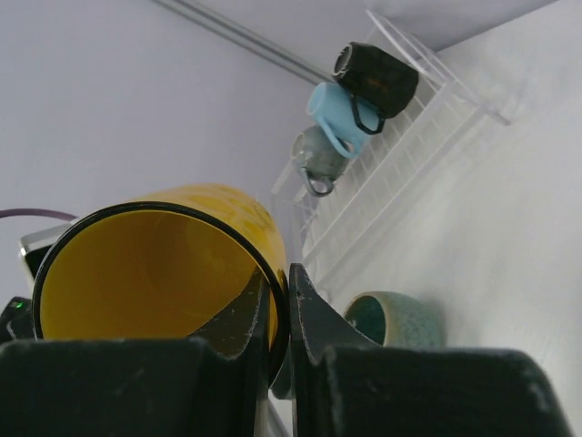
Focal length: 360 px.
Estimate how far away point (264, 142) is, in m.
0.811
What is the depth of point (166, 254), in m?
0.175
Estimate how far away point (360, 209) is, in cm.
64.4
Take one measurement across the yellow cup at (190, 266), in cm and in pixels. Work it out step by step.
Physical span ≈ 8.0 cm
Edges: (49, 253), (284, 275)
Span in the image = √((284 − 49)² + (275 − 253)²) = 236 px
